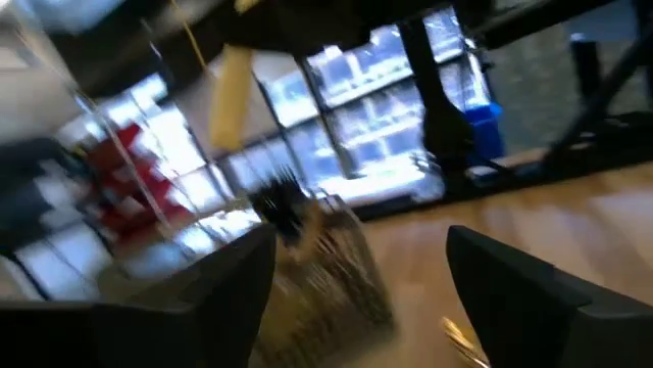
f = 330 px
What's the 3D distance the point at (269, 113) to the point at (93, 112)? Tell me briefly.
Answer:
Best guess: 2.00 meters.
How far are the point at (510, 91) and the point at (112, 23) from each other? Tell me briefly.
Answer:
roughly 3.79 meters
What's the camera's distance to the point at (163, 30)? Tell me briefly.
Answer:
3.31 meters.
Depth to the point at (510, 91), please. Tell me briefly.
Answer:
2.07 meters.
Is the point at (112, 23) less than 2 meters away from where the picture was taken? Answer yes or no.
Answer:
No.
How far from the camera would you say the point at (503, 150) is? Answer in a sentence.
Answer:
It's roughly 2.21 meters from the lens.
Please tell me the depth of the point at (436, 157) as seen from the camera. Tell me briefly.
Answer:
Estimated at 0.59 meters.
